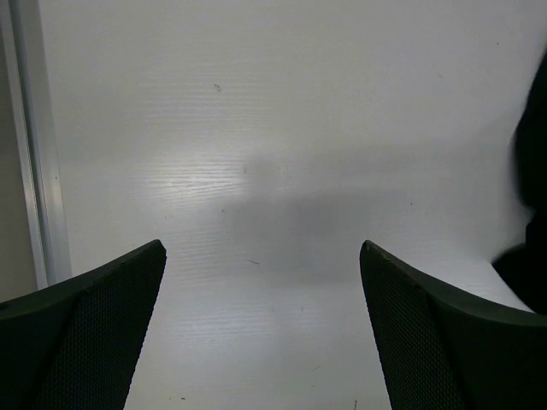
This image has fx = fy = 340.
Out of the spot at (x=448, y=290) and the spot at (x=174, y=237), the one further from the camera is the spot at (x=174, y=237).
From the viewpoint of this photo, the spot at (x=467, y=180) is 33.2 cm away.
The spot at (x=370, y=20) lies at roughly 31.6 cm from the camera.
